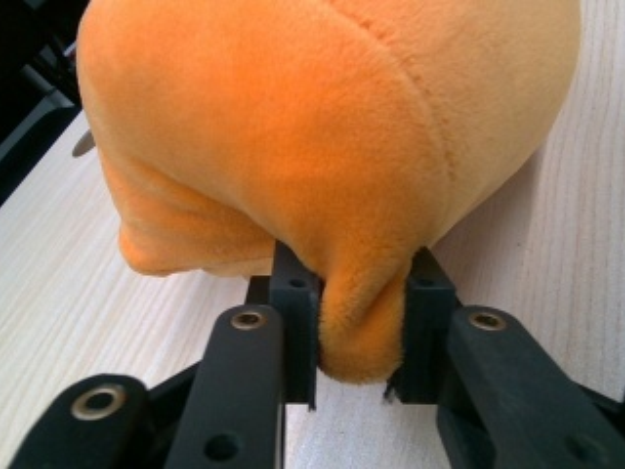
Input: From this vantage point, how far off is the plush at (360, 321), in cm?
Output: The plush at (360, 321) has a depth from the camera of 8.0cm.
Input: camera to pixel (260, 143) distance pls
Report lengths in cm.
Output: Measured from the camera, pixel (260, 143) is 7.7cm away.
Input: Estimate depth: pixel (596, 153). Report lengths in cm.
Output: Pixel (596, 153) appears at a camera distance of 12.7cm.
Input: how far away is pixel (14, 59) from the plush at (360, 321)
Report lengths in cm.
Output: A string stretched from the plush at (360, 321) to pixel (14, 59) would measure 124.8cm.
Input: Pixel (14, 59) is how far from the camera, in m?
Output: Pixel (14, 59) appears at a camera distance of 0.999m.
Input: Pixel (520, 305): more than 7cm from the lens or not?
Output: yes
